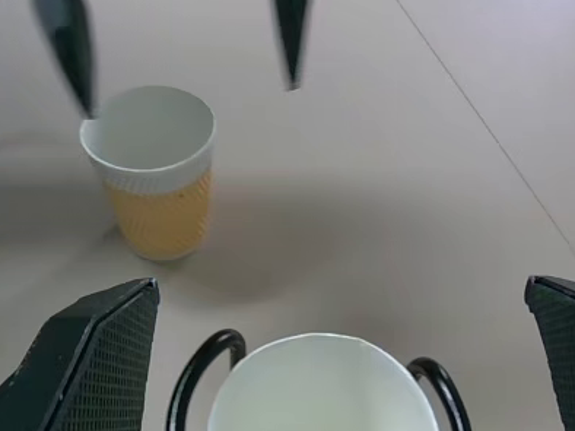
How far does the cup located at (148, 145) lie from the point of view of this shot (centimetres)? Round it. The camera is 34 centimetres from the cup located at (148, 145).
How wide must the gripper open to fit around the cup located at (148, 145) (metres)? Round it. It measures about 0.06 metres.
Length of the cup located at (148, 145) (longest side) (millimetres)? close to 98 millimetres
